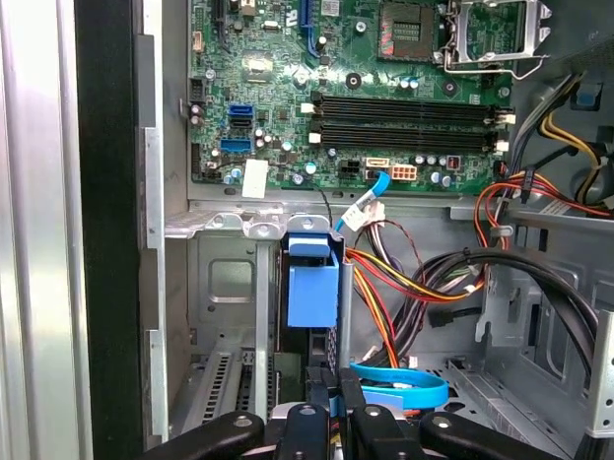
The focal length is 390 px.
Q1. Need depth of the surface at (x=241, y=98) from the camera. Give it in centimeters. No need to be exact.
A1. 29 cm.

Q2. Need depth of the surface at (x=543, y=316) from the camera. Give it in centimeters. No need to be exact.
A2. 28 cm.

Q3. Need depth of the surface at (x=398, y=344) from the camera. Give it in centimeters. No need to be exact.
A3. 26 cm.

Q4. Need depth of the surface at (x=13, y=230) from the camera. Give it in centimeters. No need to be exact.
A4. 30 cm.

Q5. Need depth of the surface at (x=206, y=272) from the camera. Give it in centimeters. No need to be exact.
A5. 31 cm.

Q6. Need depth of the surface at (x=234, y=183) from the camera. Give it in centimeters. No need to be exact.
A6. 29 cm.

